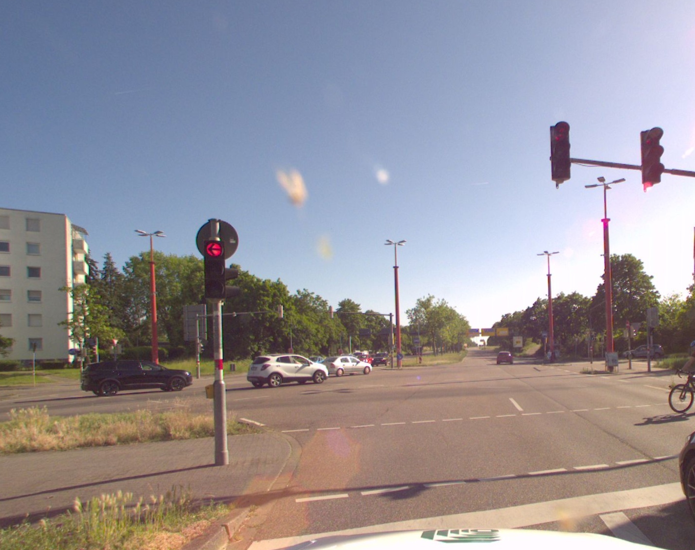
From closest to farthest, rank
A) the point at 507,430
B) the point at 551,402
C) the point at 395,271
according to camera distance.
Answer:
1. the point at 507,430
2. the point at 551,402
3. the point at 395,271

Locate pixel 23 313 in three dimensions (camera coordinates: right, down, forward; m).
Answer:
(-36.09, 5.09, 64.67)

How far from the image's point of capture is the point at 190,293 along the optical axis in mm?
84942

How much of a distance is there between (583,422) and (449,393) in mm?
7583

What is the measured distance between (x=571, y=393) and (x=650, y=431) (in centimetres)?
763

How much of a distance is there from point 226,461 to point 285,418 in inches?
198

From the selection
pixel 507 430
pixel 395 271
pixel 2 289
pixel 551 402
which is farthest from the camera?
pixel 2 289

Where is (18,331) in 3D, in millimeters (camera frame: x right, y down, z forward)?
(-36508, 7064, 64133)

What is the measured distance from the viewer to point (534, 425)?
896 centimetres

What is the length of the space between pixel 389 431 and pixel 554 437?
128 inches

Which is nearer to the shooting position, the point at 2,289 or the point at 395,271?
the point at 395,271

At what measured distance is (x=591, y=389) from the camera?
1593 cm

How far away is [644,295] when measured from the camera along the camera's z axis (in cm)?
5674

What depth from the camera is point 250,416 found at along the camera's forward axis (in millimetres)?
12578

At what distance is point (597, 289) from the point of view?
61863 millimetres

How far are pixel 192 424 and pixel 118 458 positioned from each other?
85.9 inches

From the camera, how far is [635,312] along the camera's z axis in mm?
57993

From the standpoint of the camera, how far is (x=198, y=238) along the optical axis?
7.79 meters

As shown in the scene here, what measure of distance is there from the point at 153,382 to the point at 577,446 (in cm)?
2286

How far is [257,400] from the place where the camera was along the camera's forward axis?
17141 millimetres

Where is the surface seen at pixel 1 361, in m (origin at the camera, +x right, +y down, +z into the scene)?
(-37.96, 10.35, 63.25)

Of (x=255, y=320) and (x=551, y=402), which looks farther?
(x=255, y=320)

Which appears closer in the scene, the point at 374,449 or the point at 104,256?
the point at 374,449
